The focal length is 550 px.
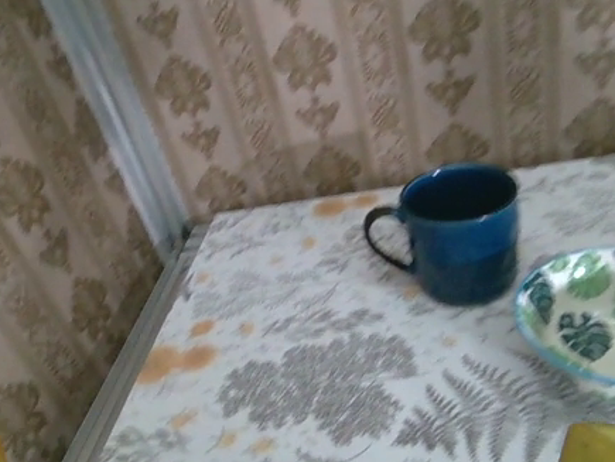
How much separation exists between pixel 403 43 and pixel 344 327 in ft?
0.97

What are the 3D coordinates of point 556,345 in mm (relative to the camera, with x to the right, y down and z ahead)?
(166, 77, 376)

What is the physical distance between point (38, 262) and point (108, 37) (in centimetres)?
26.0

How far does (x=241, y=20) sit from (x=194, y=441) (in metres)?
0.41

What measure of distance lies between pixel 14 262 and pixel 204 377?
0.632 ft

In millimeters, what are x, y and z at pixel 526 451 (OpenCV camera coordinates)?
(132, 134, 335)

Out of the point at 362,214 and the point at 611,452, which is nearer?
the point at 611,452

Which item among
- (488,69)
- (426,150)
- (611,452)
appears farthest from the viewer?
(426,150)

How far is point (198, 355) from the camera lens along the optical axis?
477mm

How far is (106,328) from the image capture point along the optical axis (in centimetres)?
57.3

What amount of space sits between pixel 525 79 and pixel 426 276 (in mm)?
256

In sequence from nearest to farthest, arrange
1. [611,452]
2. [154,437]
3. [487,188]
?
[611,452]
[154,437]
[487,188]

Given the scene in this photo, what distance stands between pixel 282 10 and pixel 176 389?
0.38 metres

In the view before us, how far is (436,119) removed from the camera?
60.8 centimetres

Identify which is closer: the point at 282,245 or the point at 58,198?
the point at 58,198

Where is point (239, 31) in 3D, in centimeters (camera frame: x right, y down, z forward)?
(-7.2, -20.8, 58.0)

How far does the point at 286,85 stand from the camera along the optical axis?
606 millimetres

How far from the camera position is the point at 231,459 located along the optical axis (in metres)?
0.38

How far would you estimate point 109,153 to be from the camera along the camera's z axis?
623mm

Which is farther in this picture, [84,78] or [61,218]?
[84,78]

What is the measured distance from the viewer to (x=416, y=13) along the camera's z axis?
1.806 feet

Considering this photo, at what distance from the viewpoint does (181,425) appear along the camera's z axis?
0.41m

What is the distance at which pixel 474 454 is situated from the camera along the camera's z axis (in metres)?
0.34
